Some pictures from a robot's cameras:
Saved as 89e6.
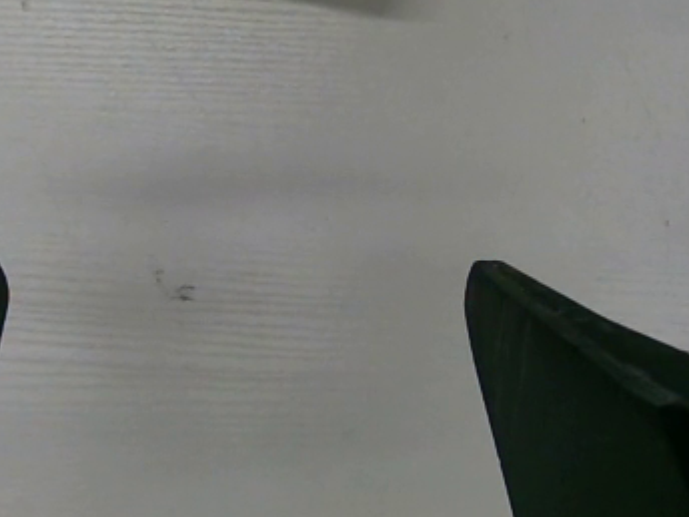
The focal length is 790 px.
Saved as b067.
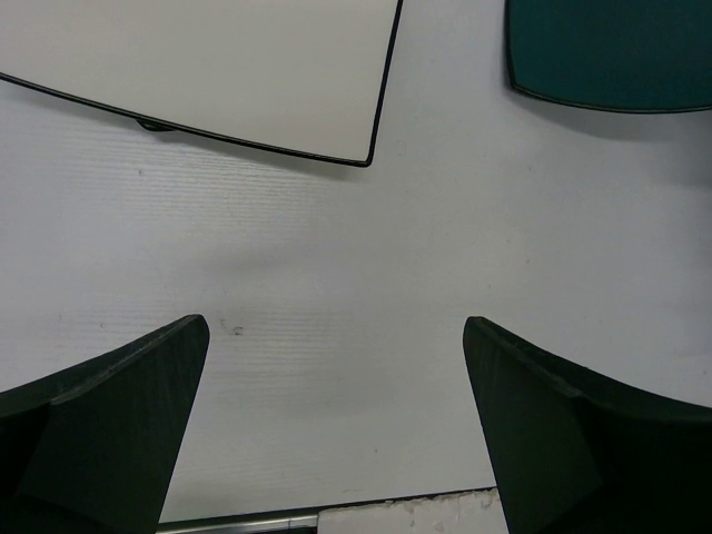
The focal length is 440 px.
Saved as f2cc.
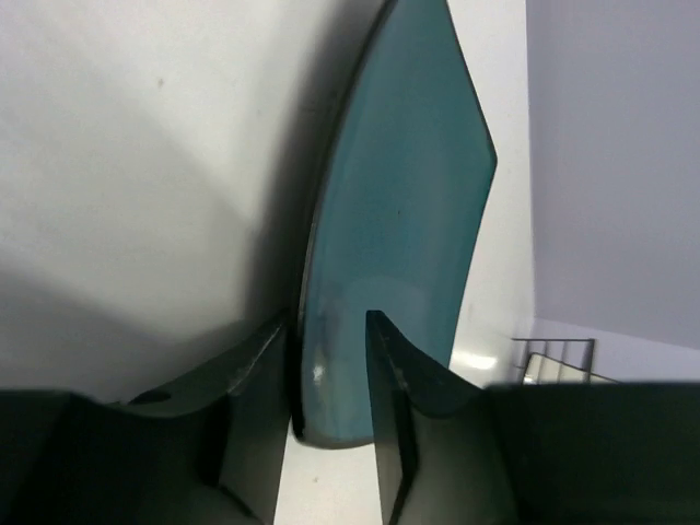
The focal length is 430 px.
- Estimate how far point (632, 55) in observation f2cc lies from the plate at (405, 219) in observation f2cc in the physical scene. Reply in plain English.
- ~42.4 centimetres
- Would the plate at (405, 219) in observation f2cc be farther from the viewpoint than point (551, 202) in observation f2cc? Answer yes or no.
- no
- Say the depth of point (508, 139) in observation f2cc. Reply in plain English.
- About 42.3 centimetres.
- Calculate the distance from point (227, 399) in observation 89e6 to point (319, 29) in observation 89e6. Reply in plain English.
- I'd say 14.4 centimetres.
